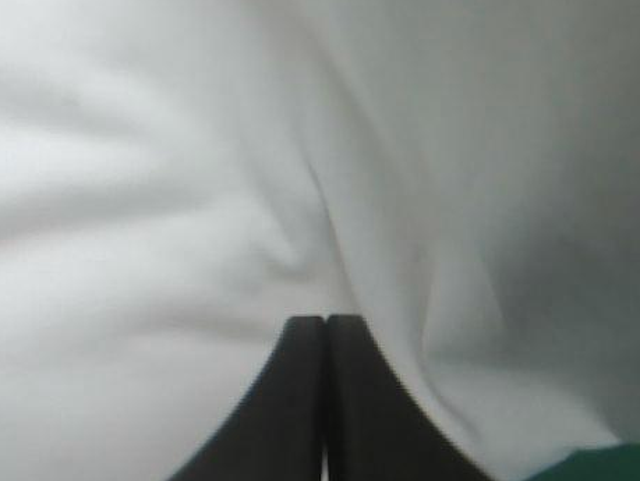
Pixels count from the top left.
<question>Next: depth of pixel 597,273 minus depth of pixel 187,84.</question>
<answer>0.031 m.</answer>
<question>Could you estimate how far pixel 346,365 is from the camera?</question>
<answer>0.098 m.</answer>
<question>Judging from the image, how far is pixel 389,391 from the white T-shirt located at 162,162?</question>
<answer>0.125 m.</answer>
<question>Give me the direct distance from pixel 187,84 to pixel 124,452.</question>
<answer>0.106 m.</answer>
<question>Of the white T-shirt located at 162,162 and pixel 389,391, is the latter farther from the camera?</question>
<answer>No.</answer>
<question>What's the depth of pixel 488,239 in this frame?</question>
<answer>0.218 m.</answer>
<question>What depth does the camera see pixel 367,50 at?</question>
<answer>0.203 m.</answer>
